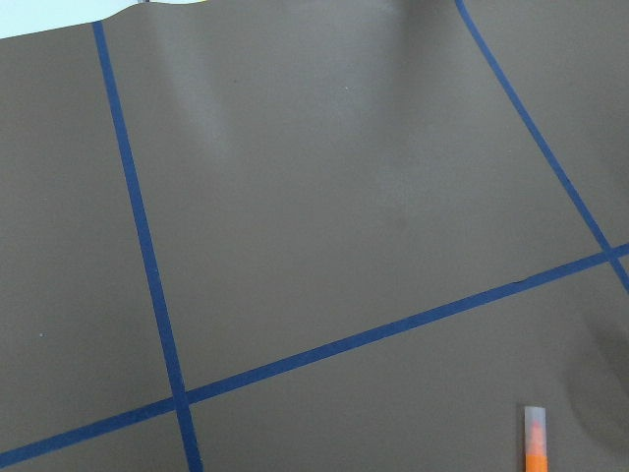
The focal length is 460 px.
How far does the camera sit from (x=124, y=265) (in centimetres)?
38.9

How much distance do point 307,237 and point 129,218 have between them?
15.9 centimetres

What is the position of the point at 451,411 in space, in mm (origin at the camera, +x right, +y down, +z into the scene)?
(110, 139, 365)

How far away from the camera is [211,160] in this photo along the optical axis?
1.418 feet

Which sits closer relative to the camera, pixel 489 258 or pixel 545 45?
pixel 489 258

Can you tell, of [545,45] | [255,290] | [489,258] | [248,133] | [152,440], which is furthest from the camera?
[545,45]

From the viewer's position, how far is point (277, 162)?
437 millimetres

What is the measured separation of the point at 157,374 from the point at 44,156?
9.07 inches

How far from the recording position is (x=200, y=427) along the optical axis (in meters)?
0.347

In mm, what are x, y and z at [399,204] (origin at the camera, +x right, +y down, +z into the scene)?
(80, -32, 430)

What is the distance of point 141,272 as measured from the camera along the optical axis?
1.273 feet

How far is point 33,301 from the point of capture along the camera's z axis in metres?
0.372

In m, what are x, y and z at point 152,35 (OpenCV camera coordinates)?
(-0.171, -0.214, 0.482)

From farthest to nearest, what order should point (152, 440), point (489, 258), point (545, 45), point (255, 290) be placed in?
point (545, 45), point (489, 258), point (255, 290), point (152, 440)

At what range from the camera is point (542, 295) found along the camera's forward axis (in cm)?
40.7

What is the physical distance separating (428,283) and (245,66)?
28.9 cm

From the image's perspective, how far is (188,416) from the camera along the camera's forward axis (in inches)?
13.75

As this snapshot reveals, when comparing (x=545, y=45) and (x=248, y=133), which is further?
(x=545, y=45)

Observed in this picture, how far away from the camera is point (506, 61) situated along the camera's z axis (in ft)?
1.657

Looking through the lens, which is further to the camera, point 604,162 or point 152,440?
point 604,162

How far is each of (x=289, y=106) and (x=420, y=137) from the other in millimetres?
135

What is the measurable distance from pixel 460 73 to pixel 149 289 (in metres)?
0.386

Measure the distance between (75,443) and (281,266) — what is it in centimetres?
20.5
